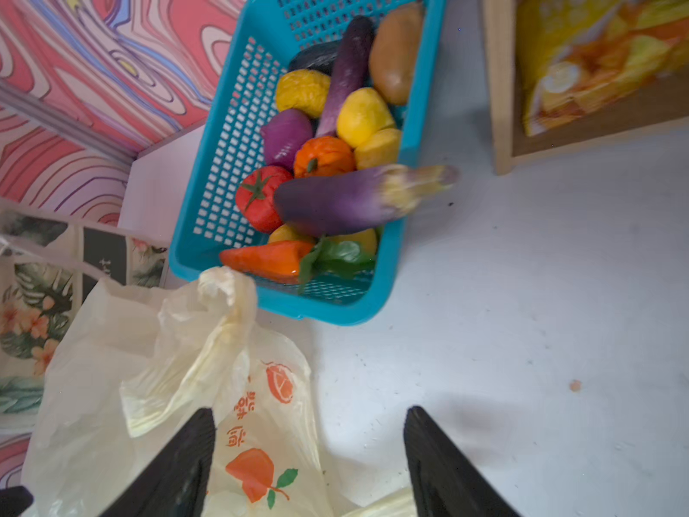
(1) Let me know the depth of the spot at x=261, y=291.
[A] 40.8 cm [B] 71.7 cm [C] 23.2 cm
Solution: C
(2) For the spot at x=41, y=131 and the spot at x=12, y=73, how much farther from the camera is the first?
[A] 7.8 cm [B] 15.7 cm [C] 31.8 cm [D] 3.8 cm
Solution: A
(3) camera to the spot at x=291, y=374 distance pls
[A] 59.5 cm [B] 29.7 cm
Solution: B
